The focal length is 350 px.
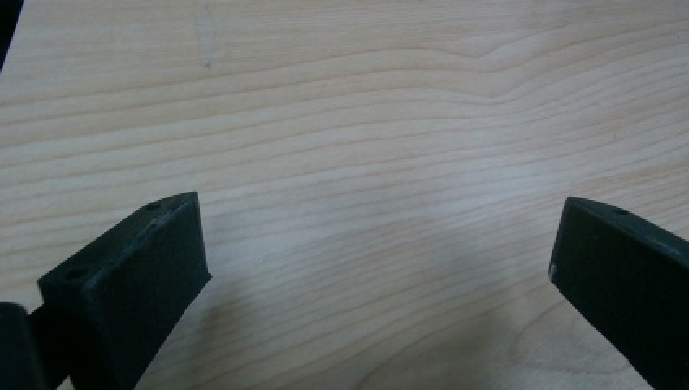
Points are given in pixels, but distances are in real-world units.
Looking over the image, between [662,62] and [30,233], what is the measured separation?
0.890 feet

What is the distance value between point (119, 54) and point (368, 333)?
0.507 feet

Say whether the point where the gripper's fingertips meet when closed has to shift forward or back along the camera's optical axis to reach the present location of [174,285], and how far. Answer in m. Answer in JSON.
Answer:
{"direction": "back", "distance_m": 0.040}

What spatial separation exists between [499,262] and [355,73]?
0.097 meters

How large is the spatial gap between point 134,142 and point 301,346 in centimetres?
9.6

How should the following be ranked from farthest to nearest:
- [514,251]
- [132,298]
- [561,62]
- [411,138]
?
[561,62], [411,138], [514,251], [132,298]

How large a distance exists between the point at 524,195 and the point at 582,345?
0.168 ft

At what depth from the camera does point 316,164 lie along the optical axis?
131mm

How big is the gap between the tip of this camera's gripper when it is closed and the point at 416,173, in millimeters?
30

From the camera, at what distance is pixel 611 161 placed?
0.456 ft

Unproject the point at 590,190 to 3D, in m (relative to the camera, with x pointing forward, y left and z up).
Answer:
(0.132, -0.093, 0.002)

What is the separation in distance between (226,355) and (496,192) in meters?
0.105

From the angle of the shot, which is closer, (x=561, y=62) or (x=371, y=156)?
(x=371, y=156)

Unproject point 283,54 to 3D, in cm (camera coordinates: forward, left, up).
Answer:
(15.9, 2.8, 6.4)

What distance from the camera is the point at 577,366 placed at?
0.331 ft

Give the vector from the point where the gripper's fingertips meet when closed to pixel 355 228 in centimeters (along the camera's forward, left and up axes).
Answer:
(0.6, 0.6, -0.4)

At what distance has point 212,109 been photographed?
0.141 meters

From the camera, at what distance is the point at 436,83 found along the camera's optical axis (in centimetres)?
15.5

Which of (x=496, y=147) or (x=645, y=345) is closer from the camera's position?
(x=645, y=345)

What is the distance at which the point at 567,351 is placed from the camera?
0.103 meters

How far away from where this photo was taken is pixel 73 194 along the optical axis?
11.9 cm

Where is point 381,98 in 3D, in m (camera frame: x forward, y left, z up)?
(0.149, -0.015, 0.041)

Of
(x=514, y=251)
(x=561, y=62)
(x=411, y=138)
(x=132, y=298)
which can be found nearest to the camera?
(x=132, y=298)

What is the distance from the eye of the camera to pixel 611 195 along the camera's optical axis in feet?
0.430

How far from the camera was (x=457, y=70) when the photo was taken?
0.160m

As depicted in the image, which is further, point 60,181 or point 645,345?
point 60,181

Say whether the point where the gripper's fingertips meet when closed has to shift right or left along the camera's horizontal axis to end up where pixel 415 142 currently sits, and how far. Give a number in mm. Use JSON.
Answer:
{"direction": "right", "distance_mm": 18}
